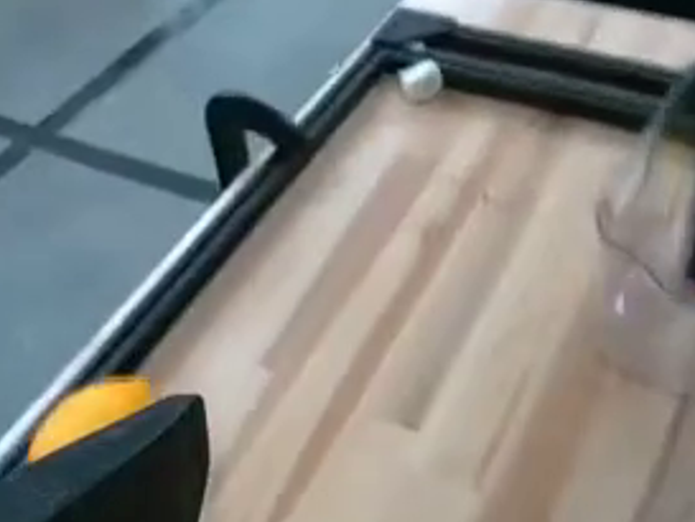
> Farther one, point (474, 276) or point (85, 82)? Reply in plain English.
Point (85, 82) lies farther out.
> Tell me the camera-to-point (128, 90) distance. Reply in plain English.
2382 mm.
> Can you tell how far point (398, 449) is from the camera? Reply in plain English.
That's 478 mm.
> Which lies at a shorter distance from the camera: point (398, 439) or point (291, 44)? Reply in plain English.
Point (398, 439) is closer to the camera.
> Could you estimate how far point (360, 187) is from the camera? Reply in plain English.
The camera is 645 mm from point (360, 187).
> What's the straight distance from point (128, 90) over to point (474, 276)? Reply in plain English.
The distance is about 2000 mm.
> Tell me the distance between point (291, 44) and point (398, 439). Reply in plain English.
About 2128 mm.
